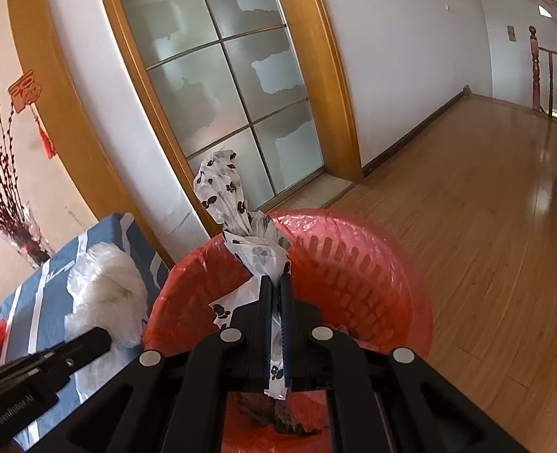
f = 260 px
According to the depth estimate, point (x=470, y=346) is 0.68 m from the camera.
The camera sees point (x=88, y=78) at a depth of 0.61 m.
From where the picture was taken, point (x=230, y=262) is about 0.34 m away.
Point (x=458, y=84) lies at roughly 2.23 m from the camera.
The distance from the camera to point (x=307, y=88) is 1.44 m.
